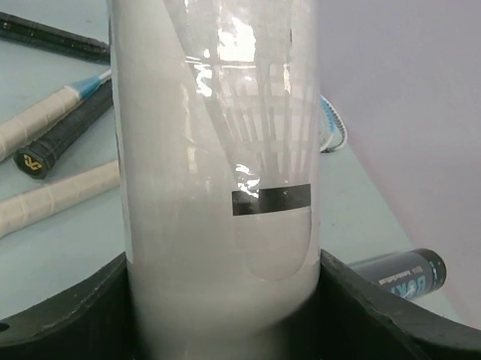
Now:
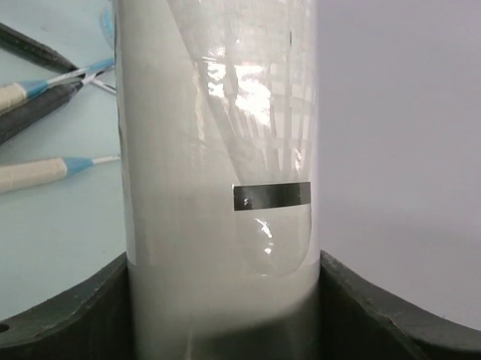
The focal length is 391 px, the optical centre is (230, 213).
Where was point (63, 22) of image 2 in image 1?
[106, 10]
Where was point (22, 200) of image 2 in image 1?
[92, 210]
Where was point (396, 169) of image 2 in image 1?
out of view
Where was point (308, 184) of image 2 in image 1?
moved
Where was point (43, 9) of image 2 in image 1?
[84, 0]
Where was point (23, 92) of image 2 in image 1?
[76, 94]
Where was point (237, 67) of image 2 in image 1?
moved
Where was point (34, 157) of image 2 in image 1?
[97, 162]
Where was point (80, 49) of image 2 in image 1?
hidden
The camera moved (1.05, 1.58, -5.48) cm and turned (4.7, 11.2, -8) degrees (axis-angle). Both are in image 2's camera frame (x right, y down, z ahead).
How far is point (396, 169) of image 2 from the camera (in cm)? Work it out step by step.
Match in image 1: out of view, so can't triangulate
Depth by eye ≈ 70.2 cm
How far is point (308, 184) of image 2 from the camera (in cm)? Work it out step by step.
Match in image 1: it moved, so can't triangulate
Depth by eye ≈ 11.3 cm
